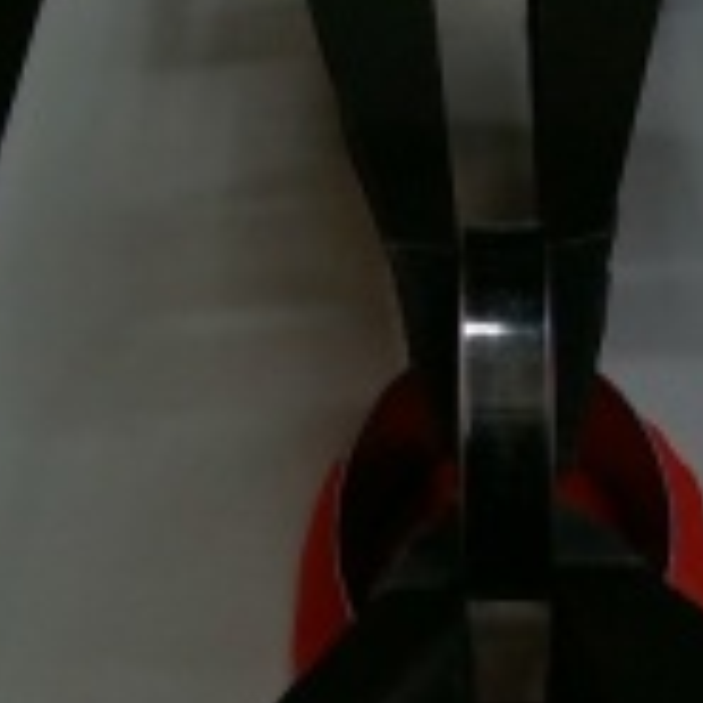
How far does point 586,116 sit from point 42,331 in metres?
0.132

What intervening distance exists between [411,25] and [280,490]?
7.7cm

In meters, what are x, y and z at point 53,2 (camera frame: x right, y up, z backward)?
(-0.084, 0.073, -0.270)

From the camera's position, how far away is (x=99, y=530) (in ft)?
0.626

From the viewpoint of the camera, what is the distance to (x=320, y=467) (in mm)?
190

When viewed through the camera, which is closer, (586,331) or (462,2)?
(586,331)

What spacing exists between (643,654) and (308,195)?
0.484 ft

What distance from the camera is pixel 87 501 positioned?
19.4 centimetres

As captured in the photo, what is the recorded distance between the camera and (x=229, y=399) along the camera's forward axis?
20.1cm

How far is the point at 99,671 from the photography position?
0.177 m

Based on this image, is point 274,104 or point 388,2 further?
point 274,104

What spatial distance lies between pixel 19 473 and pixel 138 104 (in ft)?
0.274

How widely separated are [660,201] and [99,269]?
0.442 ft

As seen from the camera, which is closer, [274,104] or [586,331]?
[586,331]

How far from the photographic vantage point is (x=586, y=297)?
0.153 metres

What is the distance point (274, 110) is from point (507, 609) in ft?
0.506

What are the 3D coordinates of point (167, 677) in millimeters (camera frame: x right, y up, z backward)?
(-36, -48, -174)

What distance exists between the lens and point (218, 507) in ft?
0.620

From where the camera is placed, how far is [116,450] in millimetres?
199

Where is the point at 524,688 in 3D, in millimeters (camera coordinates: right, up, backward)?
(23, -33, -112)

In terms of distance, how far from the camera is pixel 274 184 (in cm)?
22.7
